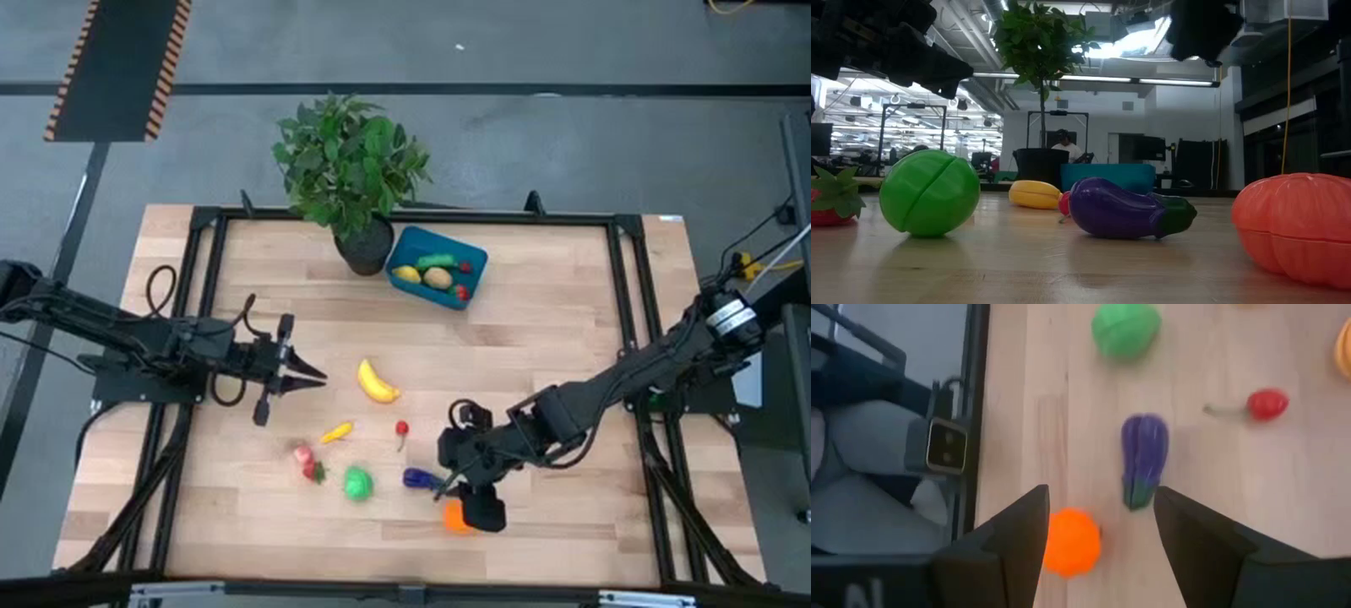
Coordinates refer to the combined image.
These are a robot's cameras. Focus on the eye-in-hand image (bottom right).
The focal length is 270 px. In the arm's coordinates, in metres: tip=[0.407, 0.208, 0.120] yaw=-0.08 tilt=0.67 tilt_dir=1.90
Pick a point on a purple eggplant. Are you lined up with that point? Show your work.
Purple eggplant: at (1143, 471)
Spot straight below the gripper: (1135, 511)
Gap right in the picture ≈ 0.008 m
Gap up in the picture ≈ 0.028 m
Picture right, in the arm's axes = (cos(yaw), sin(yaw)) = (cos(-0.08), sin(-0.08)) = (0.997, -0.080)
Picture up, in the arm's axes = (-sin(yaw), cos(yaw)) = (0.080, 0.997)
Move = gap right × picture right + gap up × picture up = 0.008 × (0.997, -0.080) + 0.028 × (0.080, 0.997) = (0.010, 0.027) m
Target = tip + move = (0.407, 0.208) + (0.010, 0.027) = (0.417, 0.235) m
Length of the move = √(0.010² + 0.027²) = 0.029 m
Lined up (within 0.02 m)? 0.029 ≥ 0.02, so no
